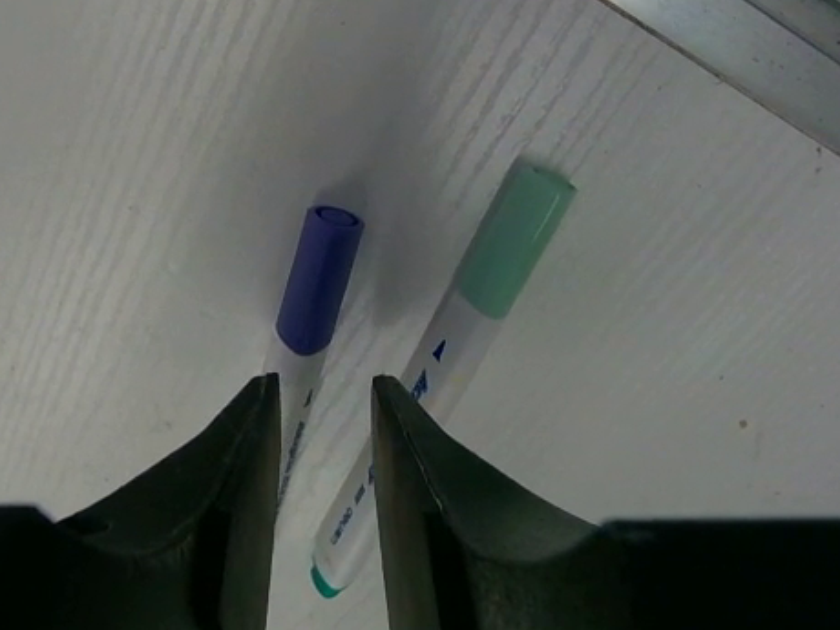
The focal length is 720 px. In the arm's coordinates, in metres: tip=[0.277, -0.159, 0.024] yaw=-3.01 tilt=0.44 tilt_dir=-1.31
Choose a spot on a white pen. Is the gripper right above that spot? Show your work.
White pen: at (532, 198)
Going straight down, the gripper lands at: (326, 341)
Gap right in the image ≈ 0.041 m
Gap up in the image ≈ 0.033 m
Image right, in the arm's axes = (cos(yaw), sin(yaw)) = (cos(-3.01), sin(-3.01)) = (-0.991, -0.131)
Image up, in the arm's axes = (-sin(yaw), cos(yaw)) = (0.131, -0.991)
Move = gap right × image right + gap up × image up = 0.041 × (-0.991, -0.131) + 0.033 × (0.131, -0.991) = (-0.036, -0.038) m
New position = tip + move = (0.277, -0.159) + (-0.036, -0.038) = (0.241, -0.197) m
Distance to move = √((-0.036)² + (-0.038)²) = 0.052 m
Lined up (within 0.02 m)? 0.052 ≥ 0.02, so no
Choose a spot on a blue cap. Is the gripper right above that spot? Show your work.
Blue cap: at (329, 238)
Going straight down, the gripper lands at: (326, 341)
Gap right in the image ≈ 0.000 m
Gap up in the image ≈ 0.023 m
Image right, in the arm's axes = (cos(yaw), sin(yaw)) = (cos(-3.01), sin(-3.01)) = (-0.991, -0.131)
Image up, in the arm's axes = (-sin(yaw), cos(yaw)) = (0.131, -0.991)
Move = gap right × image right + gap up × image up = 0.000 × (-0.991, -0.131) + 0.023 × (0.131, -0.991) = (0.003, -0.023) m
New position = tip + move = (0.277, -0.159) + (0.003, -0.023) = (0.280, -0.182) m
Distance to move = √(0.003² + (-0.023)²) = 0.023 m
Lined up (within 0.02 m)? 0.023 ≥ 0.02, so no
